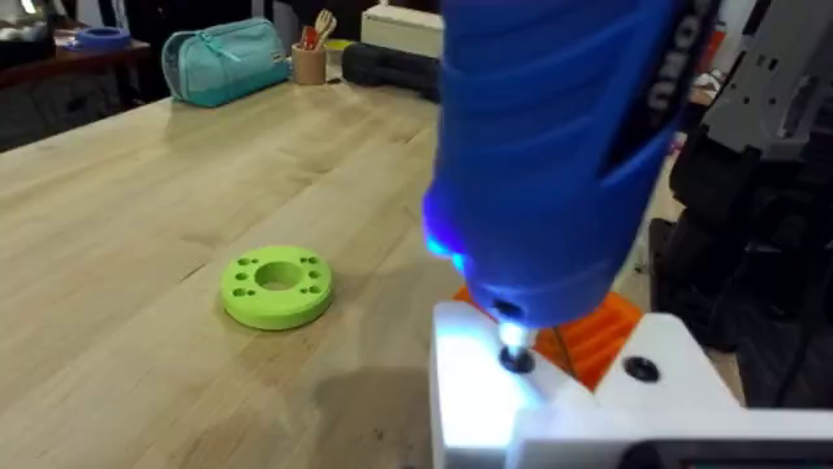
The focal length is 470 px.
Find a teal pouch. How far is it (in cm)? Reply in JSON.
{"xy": [224, 60], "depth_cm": 71.9}
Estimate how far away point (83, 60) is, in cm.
131.3
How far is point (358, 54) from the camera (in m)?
0.866
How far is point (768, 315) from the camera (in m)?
1.667
